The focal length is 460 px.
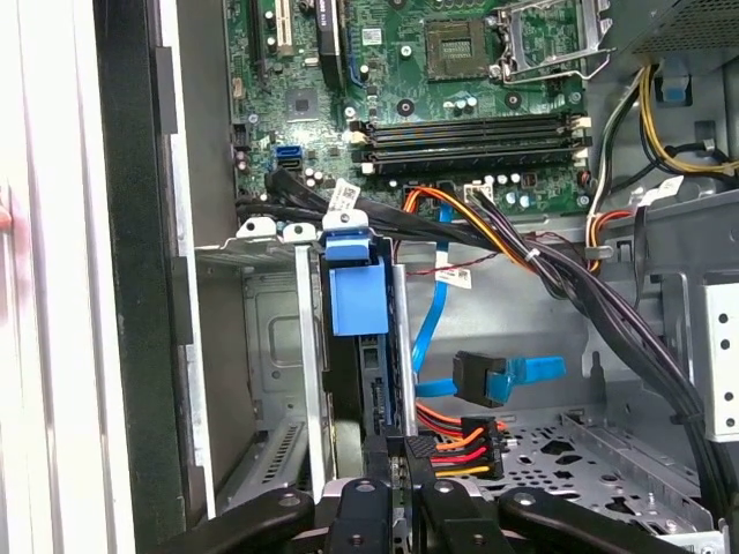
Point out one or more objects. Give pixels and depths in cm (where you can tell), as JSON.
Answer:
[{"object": "disk", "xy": [349, 290], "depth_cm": 17.6}, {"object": "blue flat wire", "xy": [538, 369]}]

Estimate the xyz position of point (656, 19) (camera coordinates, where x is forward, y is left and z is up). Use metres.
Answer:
(0.250, -0.160, 0.145)

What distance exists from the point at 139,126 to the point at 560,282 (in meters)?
0.220

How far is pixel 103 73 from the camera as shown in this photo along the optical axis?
158mm

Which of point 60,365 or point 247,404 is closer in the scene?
point 247,404

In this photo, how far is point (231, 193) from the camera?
29.6 cm

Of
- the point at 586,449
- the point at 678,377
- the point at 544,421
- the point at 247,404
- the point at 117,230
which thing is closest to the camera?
the point at 117,230

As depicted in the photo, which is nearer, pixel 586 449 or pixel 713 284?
pixel 713 284

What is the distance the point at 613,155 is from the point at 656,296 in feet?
0.404

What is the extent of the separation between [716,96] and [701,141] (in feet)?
0.112

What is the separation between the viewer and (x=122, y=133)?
15.9 cm

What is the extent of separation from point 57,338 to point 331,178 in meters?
0.235

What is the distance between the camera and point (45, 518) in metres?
0.335

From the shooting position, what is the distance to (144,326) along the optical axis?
15.9cm

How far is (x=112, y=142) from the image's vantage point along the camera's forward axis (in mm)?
159

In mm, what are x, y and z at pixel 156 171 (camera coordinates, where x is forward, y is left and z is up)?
(159, 73, 39)

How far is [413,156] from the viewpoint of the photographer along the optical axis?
0.302 m

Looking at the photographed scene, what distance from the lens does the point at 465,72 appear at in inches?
12.44
